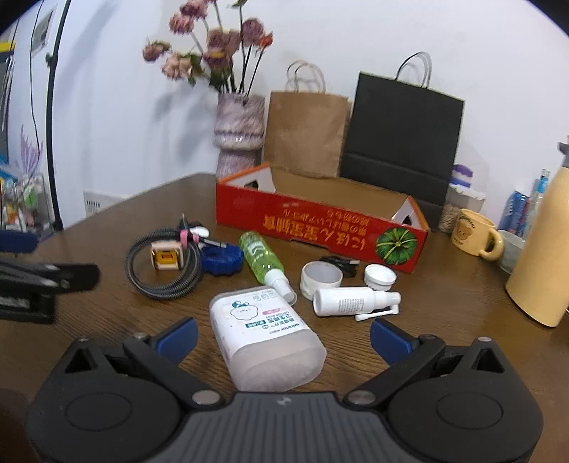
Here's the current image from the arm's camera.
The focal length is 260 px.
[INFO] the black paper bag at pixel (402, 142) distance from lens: 512mm
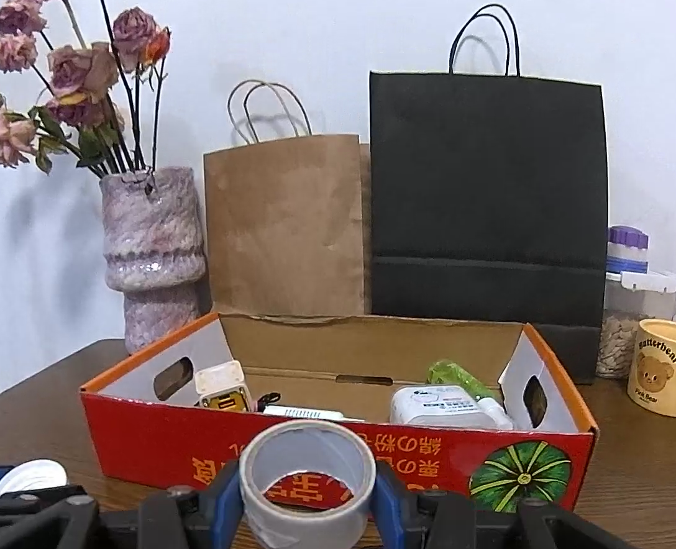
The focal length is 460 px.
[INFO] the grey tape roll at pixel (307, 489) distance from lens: 253mm
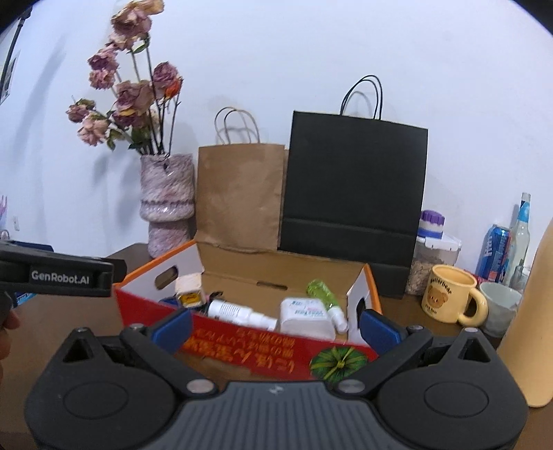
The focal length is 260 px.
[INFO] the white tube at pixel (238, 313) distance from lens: 343mm
